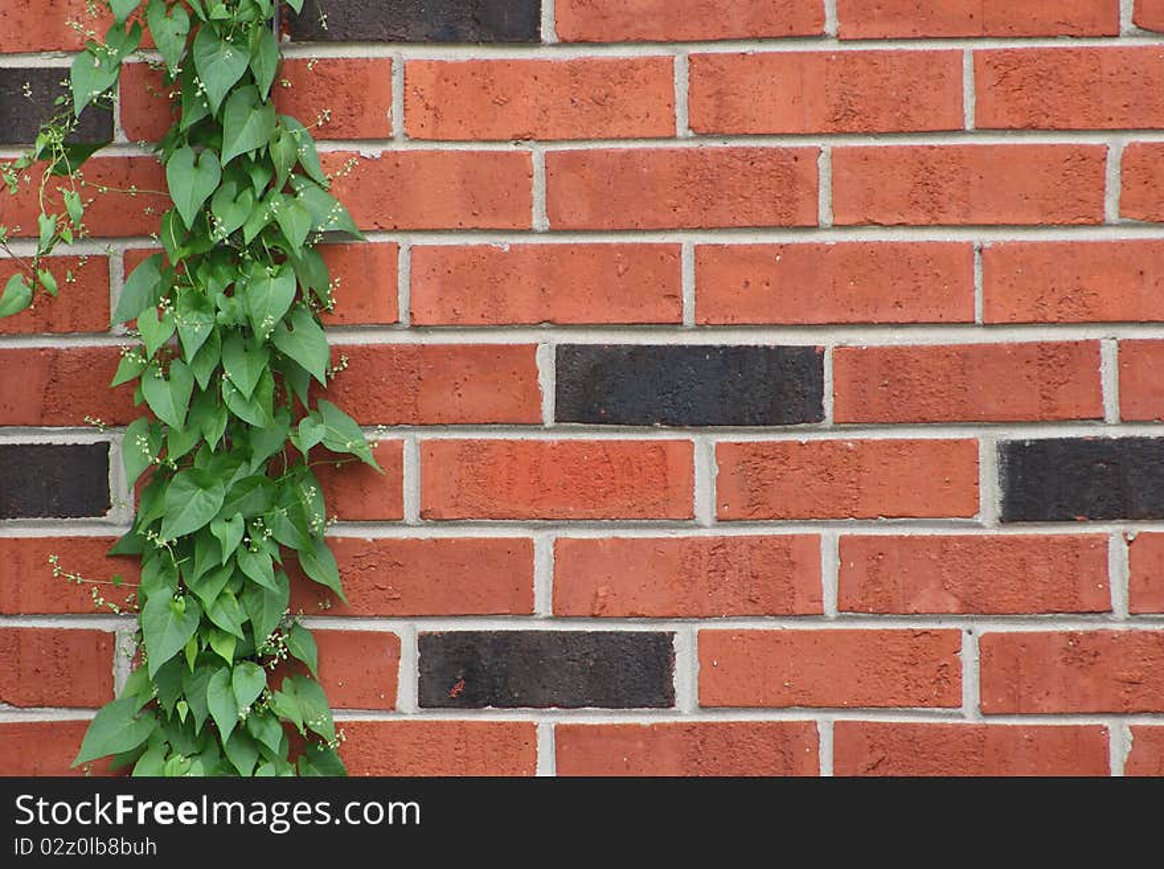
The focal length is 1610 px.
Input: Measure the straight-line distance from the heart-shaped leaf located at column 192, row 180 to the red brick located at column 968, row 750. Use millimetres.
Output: About 697mm, straight-line.
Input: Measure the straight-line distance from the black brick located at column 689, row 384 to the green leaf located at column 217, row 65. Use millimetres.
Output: About 407mm, straight-line.
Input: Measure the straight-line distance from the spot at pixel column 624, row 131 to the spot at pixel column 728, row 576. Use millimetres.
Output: About 335mm, straight-line.
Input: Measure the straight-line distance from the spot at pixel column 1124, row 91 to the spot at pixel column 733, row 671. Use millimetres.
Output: About 508mm, straight-line.
